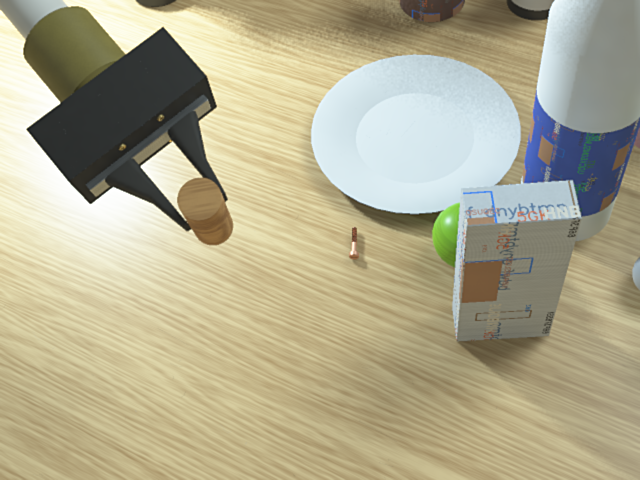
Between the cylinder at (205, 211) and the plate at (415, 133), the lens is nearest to the cylinder.
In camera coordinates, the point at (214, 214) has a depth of 0.576m.
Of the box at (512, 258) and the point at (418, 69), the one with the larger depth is the point at (418, 69).
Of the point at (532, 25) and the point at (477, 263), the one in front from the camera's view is the point at (477, 263).
